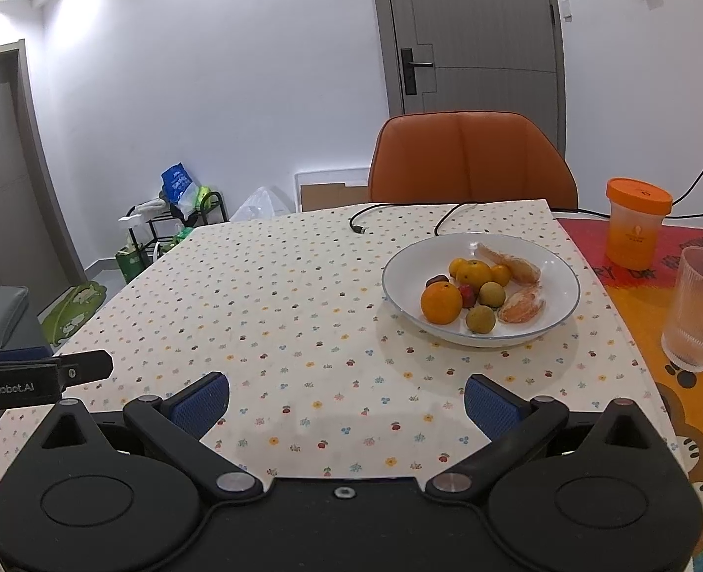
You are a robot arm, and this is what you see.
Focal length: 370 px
(1) Estimate depth: pixel (211, 149).
Solution: 183.9 centimetres
(2) So which is further, the orange chair at (470, 158) or the orange-lidded jar at (636, 225)?
Solution: The orange chair
(3) How far off is pixel (339, 224) from whoever took this picture?
Solution: 60.9 centimetres
